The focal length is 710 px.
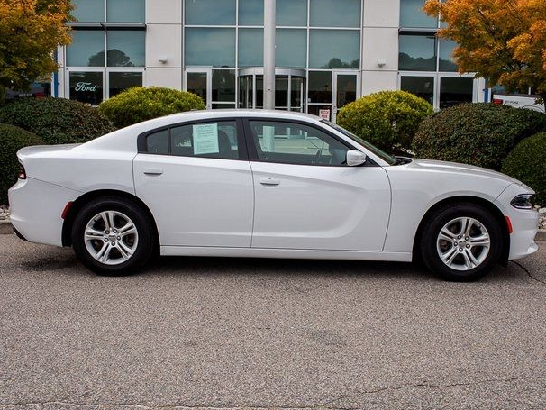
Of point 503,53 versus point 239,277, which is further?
point 503,53

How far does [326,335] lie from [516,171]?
19.6ft

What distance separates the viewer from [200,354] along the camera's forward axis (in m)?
4.61

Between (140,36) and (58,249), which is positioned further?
(140,36)

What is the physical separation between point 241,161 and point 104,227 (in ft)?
4.68

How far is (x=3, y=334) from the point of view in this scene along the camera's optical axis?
499 cm

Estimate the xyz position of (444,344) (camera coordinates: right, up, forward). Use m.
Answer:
(1.17, -0.96, 4.85)

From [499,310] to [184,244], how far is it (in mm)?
2855

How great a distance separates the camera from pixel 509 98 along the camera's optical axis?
22.0 metres

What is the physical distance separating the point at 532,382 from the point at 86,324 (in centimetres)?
310

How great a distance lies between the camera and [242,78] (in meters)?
24.3

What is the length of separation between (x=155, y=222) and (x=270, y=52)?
27.5 feet

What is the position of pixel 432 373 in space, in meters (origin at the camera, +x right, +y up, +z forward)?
(0.97, -1.02, 4.30)

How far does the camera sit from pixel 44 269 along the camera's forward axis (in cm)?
707

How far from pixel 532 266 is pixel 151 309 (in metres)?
4.09

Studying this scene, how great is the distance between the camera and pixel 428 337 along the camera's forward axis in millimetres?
5008

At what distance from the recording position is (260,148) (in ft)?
22.1

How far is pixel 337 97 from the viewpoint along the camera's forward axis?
81.6 feet

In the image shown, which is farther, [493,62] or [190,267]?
[493,62]

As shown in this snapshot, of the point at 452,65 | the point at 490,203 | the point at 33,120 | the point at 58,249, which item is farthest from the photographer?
the point at 452,65

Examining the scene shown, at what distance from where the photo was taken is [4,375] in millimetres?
4225

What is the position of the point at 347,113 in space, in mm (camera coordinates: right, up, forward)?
(1551, 1918, 14820)

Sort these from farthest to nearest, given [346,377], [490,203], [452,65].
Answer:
[452,65] > [490,203] > [346,377]
